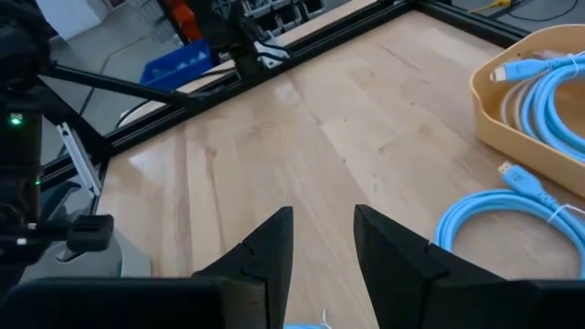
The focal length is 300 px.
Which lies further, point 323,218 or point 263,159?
point 263,159

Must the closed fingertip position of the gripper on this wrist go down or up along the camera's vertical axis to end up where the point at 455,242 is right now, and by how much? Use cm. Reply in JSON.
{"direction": "down", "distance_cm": 5.6}

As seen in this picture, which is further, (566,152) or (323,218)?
(323,218)

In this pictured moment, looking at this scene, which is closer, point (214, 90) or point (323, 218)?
point (323, 218)

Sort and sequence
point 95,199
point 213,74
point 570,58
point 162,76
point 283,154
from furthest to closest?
point 162,76
point 213,74
point 95,199
point 283,154
point 570,58

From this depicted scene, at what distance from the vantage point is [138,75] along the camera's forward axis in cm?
329.6

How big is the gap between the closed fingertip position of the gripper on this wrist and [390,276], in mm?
39

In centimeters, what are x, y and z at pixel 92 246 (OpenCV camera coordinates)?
(-19.6, 7.8, 28.5)

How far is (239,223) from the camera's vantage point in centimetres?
39.5

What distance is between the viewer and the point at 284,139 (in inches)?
18.84

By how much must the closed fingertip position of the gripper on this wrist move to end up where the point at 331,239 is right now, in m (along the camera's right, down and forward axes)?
(0.033, 0.065, 0.225)

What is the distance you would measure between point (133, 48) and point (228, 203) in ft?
14.914

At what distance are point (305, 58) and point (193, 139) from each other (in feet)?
0.935

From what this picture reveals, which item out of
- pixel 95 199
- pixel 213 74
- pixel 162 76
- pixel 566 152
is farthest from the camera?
pixel 162 76

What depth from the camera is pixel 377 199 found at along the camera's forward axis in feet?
1.142

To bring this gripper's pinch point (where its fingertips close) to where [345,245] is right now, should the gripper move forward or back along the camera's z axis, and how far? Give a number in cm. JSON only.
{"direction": "forward", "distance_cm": 21.5}

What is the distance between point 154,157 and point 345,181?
39.3cm

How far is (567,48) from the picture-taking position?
1.036 feet

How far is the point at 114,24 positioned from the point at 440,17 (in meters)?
5.859

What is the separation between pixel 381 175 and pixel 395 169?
18 mm

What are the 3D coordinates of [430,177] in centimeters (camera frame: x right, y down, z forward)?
(16.1, 1.3, 34.3)

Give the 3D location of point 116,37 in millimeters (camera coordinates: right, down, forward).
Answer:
(-2678, -1959, 4422)

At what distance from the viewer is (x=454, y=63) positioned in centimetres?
45.8

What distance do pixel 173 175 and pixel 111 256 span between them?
0.165 m

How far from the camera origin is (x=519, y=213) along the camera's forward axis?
0.284 metres

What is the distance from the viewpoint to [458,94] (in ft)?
1.355

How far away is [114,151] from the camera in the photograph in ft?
2.066
